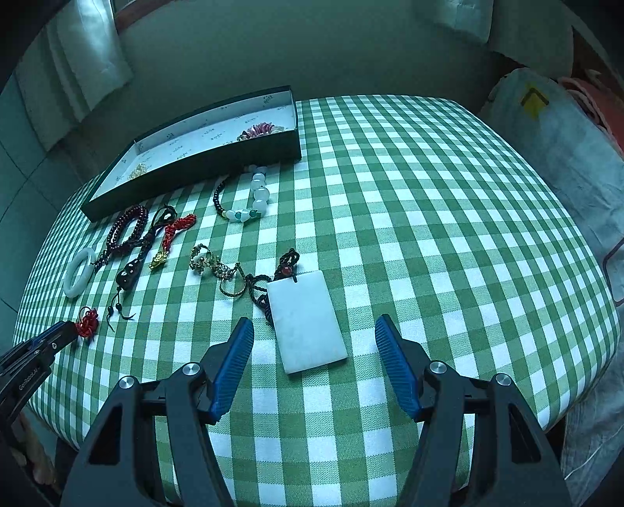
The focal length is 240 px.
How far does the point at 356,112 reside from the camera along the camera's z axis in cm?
30.1

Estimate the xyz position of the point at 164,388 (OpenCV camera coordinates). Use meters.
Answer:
(-0.056, 0.047, 0.064)

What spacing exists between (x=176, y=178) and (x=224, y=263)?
0.459 feet

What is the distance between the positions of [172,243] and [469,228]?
254 mm

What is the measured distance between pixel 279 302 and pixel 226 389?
6.4 cm

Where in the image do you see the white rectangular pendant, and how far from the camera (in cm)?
(306,321), 12.6 cm

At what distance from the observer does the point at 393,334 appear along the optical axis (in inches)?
3.81

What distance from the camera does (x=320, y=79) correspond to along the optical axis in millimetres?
494

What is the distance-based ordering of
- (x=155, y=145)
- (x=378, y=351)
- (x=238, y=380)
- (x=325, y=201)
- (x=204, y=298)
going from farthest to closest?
(x=155, y=145), (x=325, y=201), (x=204, y=298), (x=378, y=351), (x=238, y=380)

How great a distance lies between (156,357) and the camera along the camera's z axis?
0.416ft

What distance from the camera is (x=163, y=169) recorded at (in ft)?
0.677

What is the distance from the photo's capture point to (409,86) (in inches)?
19.87

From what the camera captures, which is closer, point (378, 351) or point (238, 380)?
point (238, 380)

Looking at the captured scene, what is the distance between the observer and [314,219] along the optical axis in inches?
7.15

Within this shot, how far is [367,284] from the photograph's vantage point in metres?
0.146

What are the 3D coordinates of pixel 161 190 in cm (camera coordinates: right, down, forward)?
(-18.3, -8.3, 22.9)

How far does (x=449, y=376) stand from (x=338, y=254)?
0.109m

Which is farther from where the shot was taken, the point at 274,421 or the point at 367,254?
the point at 367,254
